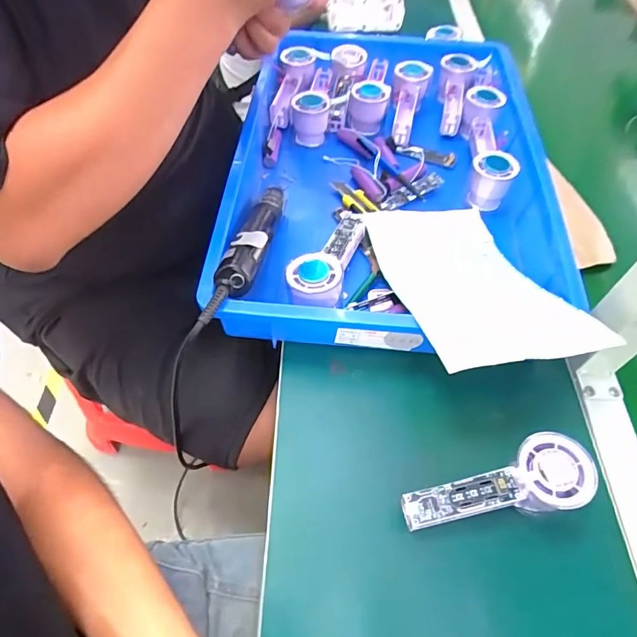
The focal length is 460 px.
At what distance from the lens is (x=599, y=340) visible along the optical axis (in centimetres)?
37.9

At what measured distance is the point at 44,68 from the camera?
0.40m

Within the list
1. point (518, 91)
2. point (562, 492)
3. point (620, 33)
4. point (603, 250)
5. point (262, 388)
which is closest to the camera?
point (562, 492)

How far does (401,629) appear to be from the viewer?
38.8cm

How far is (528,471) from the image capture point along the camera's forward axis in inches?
14.34

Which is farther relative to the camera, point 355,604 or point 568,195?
point 568,195

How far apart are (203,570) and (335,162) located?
54.2cm

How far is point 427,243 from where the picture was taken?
574 mm

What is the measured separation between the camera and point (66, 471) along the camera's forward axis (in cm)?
35.7

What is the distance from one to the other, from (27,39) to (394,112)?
0.50 meters

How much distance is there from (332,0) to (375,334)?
76.5cm

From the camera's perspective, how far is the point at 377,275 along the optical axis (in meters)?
0.52

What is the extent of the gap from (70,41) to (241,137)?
0.800 feet

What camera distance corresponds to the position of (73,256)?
57.8cm

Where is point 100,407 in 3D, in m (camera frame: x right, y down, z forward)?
(-0.485, 0.198, 1.018)

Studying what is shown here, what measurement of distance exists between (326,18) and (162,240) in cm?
63.0

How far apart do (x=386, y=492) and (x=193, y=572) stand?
22.8 cm

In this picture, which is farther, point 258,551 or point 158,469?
point 158,469

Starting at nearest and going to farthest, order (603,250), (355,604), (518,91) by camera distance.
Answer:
(355,604), (603,250), (518,91)

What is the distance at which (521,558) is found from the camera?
384 millimetres

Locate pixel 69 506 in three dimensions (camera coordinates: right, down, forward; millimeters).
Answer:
(-184, 139, 338)

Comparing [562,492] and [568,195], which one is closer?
[562,492]

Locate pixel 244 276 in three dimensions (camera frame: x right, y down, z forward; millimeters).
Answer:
(-69, -39, 425)
